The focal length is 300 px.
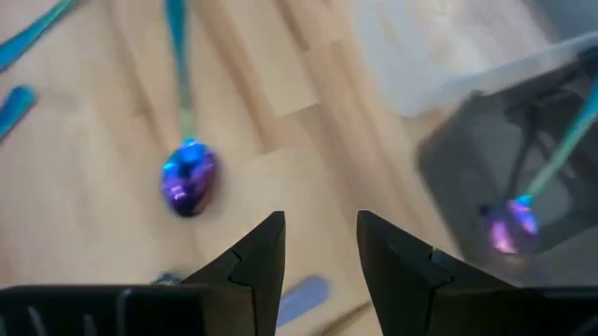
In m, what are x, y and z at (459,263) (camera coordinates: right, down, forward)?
(0.037, 0.021, 0.068)

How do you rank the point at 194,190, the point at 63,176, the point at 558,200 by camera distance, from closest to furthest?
the point at 194,190
the point at 63,176
the point at 558,200

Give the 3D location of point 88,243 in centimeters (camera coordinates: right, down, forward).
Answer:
(-15.5, 5.5, 22.4)

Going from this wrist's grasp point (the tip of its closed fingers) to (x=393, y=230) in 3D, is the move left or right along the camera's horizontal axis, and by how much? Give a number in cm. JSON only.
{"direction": "right", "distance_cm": 1.8}

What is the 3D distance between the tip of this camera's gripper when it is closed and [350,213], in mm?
139

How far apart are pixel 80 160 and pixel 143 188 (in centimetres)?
5.5

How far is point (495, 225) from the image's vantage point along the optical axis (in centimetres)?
24.8

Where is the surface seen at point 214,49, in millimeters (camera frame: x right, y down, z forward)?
(-73, -107, 268)

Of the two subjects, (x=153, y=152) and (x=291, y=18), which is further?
(x=291, y=18)

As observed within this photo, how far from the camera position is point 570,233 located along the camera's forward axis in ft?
0.827

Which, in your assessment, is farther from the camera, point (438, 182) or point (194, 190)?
point (438, 182)

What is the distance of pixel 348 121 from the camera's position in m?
0.262

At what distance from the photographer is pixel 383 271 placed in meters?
0.083

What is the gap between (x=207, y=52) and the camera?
10.51 inches

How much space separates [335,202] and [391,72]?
0.130 meters

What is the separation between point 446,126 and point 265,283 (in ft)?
0.820

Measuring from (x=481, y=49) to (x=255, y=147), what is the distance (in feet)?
0.767

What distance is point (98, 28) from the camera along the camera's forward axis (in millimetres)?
265

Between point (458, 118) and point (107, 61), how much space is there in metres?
0.310

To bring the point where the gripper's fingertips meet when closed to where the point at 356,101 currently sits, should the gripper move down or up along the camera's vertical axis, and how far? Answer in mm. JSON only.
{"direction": "up", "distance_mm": 79}

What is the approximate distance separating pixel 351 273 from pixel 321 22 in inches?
8.80

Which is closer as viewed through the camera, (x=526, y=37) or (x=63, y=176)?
(x=63, y=176)

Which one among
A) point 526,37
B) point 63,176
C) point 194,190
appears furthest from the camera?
point 526,37

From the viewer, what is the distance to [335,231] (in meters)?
0.240

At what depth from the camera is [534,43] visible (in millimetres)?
293

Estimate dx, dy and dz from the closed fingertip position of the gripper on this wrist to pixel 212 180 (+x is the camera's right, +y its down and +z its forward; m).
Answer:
(-0.072, -0.011, 0.113)

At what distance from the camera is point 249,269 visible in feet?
0.210
